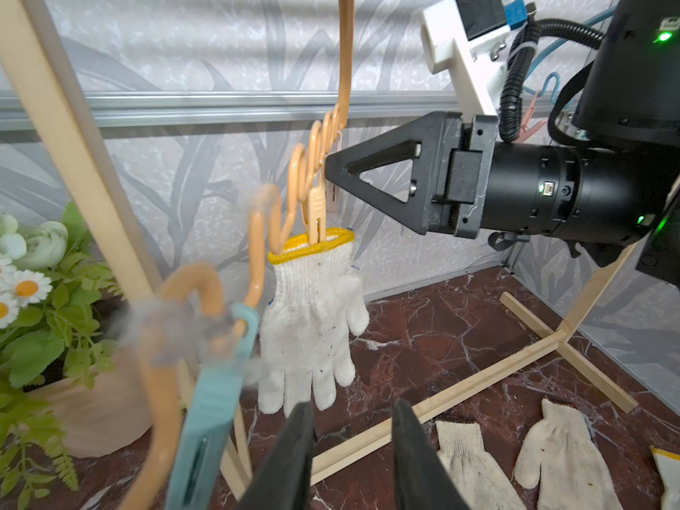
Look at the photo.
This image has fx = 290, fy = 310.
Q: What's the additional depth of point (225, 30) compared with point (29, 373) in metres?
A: 0.108 metres.
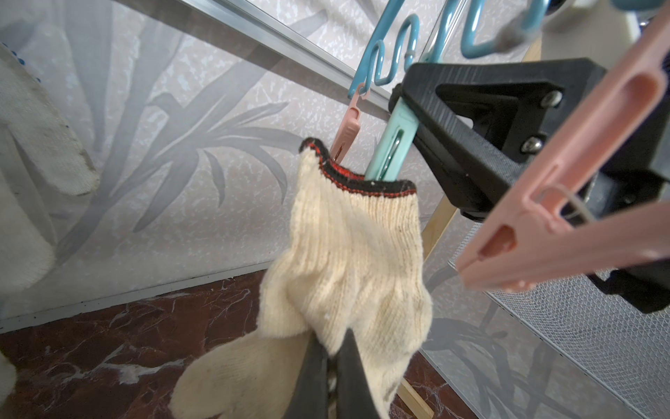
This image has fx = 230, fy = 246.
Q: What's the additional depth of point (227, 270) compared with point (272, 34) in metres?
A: 0.198 metres.
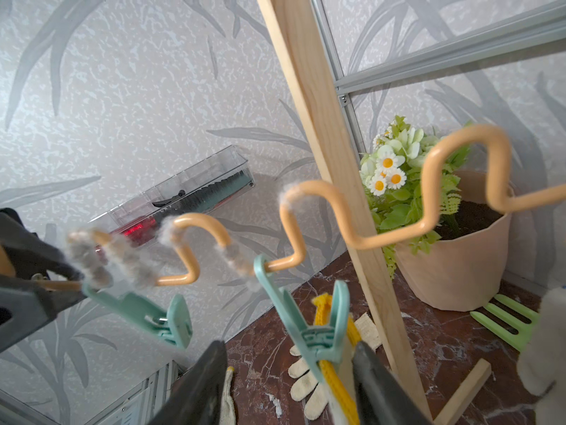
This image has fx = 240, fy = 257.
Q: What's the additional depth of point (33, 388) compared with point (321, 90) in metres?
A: 0.425 metres.
